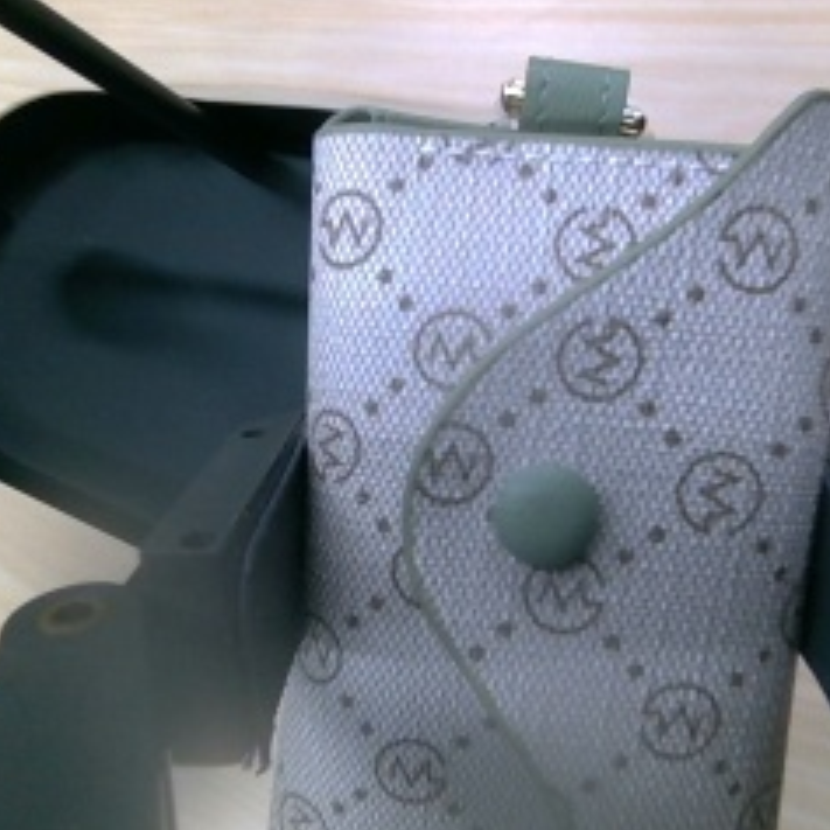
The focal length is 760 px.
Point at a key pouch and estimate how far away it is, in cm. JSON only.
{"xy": [583, 288], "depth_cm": 6.4}
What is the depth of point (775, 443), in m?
0.066
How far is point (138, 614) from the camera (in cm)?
6.5
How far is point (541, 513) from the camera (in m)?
0.066
